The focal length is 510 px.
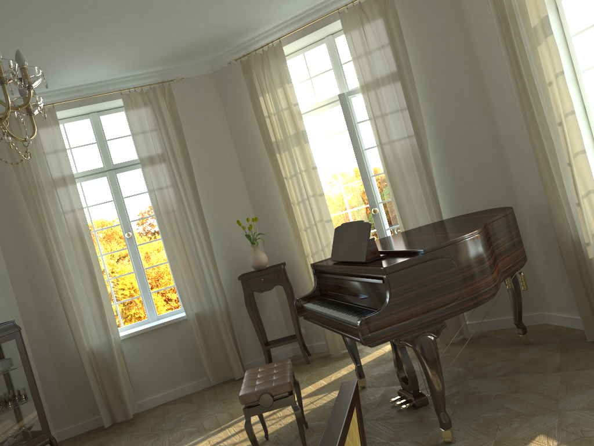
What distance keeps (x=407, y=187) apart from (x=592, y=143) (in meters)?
1.58

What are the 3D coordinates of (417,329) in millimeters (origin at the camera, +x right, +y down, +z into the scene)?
(730, 643, 3105)

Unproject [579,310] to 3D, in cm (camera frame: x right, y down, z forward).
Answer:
(220, 68, 401)

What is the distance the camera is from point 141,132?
570 cm

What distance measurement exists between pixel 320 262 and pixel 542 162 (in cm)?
194

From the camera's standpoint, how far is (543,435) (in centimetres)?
294

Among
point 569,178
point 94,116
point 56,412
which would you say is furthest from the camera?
point 94,116

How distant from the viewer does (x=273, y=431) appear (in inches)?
160

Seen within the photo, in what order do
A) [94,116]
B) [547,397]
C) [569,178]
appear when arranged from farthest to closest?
[94,116] → [569,178] → [547,397]

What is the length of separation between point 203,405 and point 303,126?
3.06 meters

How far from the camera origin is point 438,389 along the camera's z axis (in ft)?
10.2

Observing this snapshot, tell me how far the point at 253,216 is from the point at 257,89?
57.5 inches

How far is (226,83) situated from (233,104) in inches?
10.0

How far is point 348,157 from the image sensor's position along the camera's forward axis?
5.78 m

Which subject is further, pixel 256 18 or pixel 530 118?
pixel 256 18

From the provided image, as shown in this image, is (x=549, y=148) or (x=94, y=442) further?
(x=94, y=442)

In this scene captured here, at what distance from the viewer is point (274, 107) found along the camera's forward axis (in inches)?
219

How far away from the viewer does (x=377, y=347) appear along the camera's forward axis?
5495 millimetres

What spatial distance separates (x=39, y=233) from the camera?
533cm

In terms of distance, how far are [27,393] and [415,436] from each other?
352 cm

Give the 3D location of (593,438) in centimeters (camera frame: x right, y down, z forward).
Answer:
(160, 116, 277)

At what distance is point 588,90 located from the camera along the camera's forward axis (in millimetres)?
4055

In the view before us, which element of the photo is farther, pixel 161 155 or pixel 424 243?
pixel 161 155
